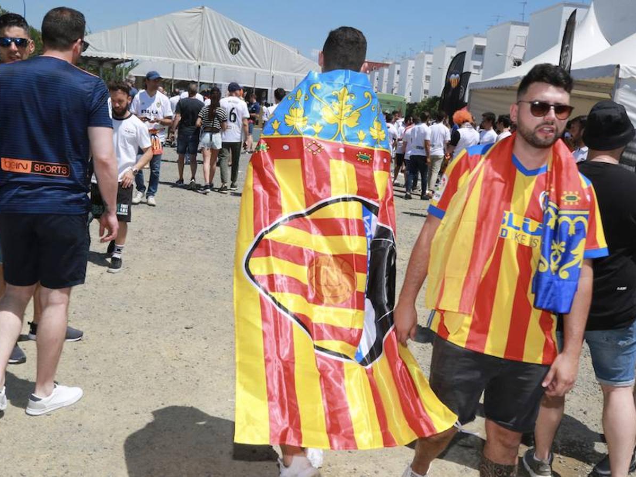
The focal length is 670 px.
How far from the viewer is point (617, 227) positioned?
3068mm

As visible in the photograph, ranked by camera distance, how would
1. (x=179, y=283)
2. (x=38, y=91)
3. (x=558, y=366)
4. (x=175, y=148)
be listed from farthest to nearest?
(x=175, y=148) > (x=179, y=283) > (x=38, y=91) > (x=558, y=366)

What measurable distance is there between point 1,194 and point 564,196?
2766mm

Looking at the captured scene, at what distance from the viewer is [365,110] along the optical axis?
314 cm

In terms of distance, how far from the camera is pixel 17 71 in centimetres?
343

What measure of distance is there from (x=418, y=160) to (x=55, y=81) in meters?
10.9

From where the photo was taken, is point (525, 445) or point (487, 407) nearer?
point (487, 407)

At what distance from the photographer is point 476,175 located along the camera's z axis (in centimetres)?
270

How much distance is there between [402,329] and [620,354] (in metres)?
1.15

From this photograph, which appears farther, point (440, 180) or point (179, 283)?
point (179, 283)

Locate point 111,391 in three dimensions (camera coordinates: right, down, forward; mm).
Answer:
(-1237, 915, 4020)

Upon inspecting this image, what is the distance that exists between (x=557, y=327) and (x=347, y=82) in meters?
1.60

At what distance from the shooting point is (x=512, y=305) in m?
2.68

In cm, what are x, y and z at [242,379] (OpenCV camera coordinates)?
(-32, 59, 281)

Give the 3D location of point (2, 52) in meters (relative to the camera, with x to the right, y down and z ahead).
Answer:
(-2.22, -1.31, 4.76)

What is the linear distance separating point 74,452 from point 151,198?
7064 mm

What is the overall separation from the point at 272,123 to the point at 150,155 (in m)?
4.07

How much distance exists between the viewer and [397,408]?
2.83 metres

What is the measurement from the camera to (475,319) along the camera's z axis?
2693mm

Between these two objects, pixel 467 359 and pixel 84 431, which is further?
pixel 84 431

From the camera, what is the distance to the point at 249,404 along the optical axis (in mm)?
2755

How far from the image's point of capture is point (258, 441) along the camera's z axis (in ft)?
8.72

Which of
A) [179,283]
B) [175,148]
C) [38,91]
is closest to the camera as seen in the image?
[38,91]
